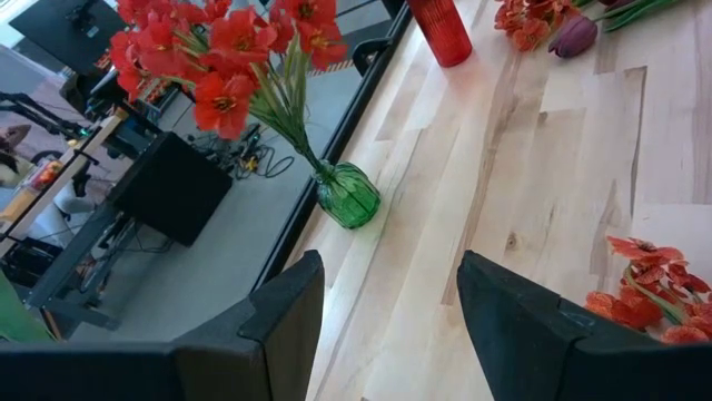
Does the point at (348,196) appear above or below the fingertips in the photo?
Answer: above
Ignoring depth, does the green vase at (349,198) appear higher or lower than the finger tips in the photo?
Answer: higher
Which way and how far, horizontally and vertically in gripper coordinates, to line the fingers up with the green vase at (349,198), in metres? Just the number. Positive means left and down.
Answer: (0.022, 0.080)
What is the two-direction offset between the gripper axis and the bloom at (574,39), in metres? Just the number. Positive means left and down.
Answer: (-0.217, -0.090)
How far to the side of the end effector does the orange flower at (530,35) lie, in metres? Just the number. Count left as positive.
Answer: -0.194
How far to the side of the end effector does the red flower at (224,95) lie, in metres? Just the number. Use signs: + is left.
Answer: 0.083
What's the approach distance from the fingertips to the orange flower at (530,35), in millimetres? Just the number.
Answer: 377
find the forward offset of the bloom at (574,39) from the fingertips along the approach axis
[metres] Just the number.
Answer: 0.319
